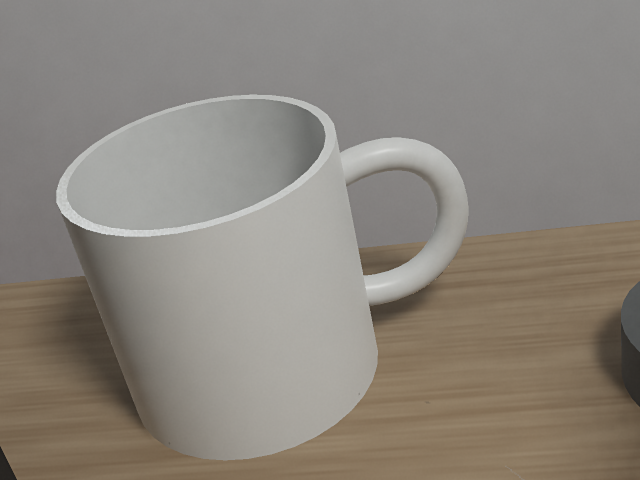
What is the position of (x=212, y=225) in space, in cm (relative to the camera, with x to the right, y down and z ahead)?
(-2.7, -0.4, 23.7)

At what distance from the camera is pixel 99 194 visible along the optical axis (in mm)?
292

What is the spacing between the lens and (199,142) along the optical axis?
310 mm

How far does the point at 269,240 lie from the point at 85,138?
1.560 feet

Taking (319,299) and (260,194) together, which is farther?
(260,194)

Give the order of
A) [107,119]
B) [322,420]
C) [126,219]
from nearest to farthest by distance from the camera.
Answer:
[322,420]
[126,219]
[107,119]

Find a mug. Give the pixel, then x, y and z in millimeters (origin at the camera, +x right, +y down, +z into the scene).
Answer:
(251, 282), at (-18, 11, 248)

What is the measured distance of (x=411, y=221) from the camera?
0.701 m

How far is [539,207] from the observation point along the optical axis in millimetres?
684

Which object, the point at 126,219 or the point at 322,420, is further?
the point at 126,219

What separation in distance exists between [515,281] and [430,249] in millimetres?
45

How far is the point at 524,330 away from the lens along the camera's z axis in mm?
305

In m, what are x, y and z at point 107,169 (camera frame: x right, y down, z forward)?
(-0.067, -0.022, 0.295)

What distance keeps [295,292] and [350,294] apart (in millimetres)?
26

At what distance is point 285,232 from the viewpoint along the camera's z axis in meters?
0.247

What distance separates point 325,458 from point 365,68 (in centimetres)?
40.6

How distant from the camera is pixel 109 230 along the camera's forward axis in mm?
244

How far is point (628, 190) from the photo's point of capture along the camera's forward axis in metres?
0.670
